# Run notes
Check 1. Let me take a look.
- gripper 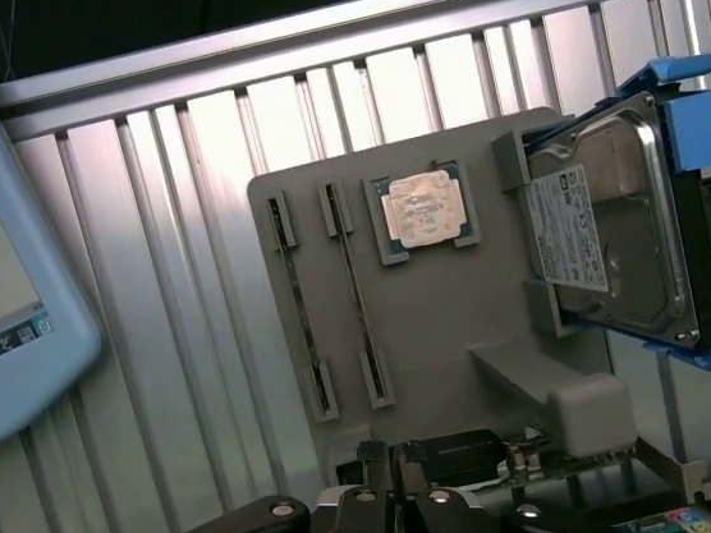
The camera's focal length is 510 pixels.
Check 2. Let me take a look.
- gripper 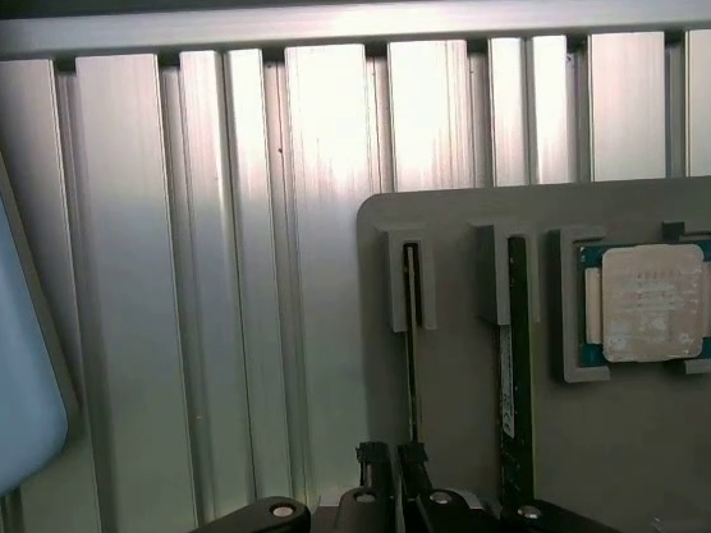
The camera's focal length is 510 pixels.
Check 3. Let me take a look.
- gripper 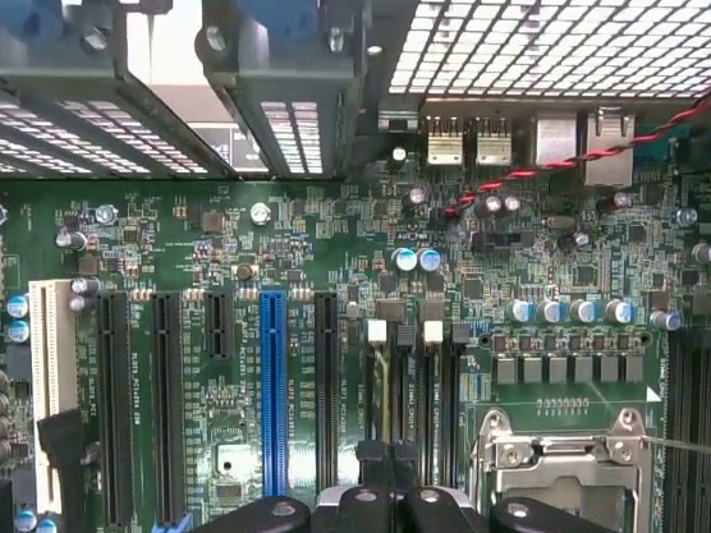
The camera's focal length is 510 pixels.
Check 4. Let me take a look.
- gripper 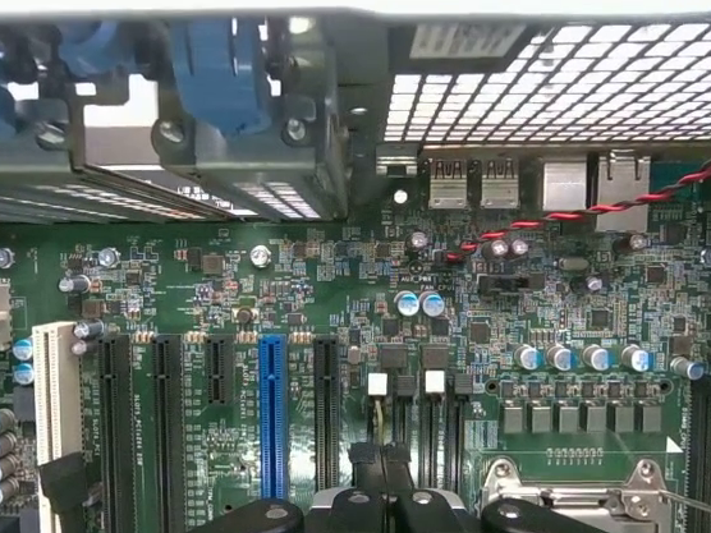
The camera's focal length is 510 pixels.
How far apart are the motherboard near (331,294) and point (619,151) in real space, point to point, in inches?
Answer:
~4.3 in.
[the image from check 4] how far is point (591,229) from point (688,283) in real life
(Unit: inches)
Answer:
~2.3 in.
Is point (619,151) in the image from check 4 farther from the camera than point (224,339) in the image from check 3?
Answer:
Nope.
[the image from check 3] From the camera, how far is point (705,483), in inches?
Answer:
~8.0 in.
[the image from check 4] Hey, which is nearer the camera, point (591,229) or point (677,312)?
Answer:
Point (591,229).
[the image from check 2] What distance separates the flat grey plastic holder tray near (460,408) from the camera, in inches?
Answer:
~7.7 in.
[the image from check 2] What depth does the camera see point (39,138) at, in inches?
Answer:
~7.6 in.
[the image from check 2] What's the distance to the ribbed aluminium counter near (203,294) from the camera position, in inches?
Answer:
~7.8 in.
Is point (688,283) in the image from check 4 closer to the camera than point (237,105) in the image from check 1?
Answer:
Yep.
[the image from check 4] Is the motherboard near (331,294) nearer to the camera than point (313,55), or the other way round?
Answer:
Point (313,55).
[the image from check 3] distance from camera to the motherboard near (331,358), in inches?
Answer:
~7.6 in.
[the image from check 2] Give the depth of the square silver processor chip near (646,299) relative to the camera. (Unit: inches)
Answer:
~7.2 in.
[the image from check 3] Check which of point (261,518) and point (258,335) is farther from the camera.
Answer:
Point (258,335).
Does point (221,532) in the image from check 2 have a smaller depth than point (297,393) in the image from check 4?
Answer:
Yep.
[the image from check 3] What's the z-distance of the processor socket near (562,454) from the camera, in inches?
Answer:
~7.8 in.
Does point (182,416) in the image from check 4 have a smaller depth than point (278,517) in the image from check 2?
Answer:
Nope.
